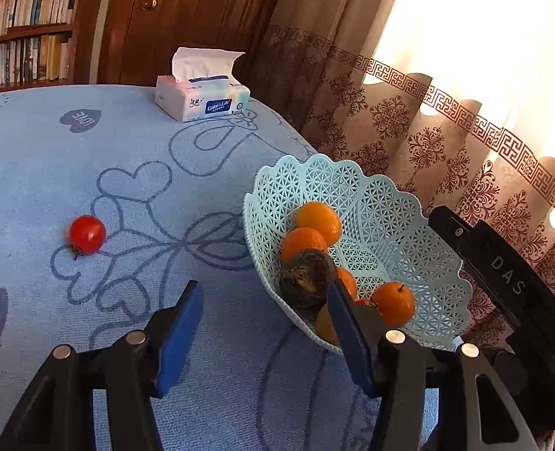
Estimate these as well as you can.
Ranking the surface at 124,268 and the tabletop at 51,155 by distance from the camera, which comes out farther?
The tabletop at 51,155, by depth.

Ranking the surface at 369,74 and the basket at 399,207 by distance from the camera, which comes out farther?
The surface at 369,74, by depth.

Ranking the surface at 425,35 and the surface at 59,291 by distance from the camera, which comes out farther?
The surface at 425,35, by depth.

Ranking the surface at 394,247 and the surface at 57,174 by distance from the camera, which comes out farther?
The surface at 394,247, by depth.

dist the basket at 399,207 to the surface at 209,19?
I'd say 126.3 cm.

Depth to the surface at 209,19, please.
It's 96.4 cm away.

how far between the tabletop at 51,155 and the surface at 59,291
roughly 17.0 cm

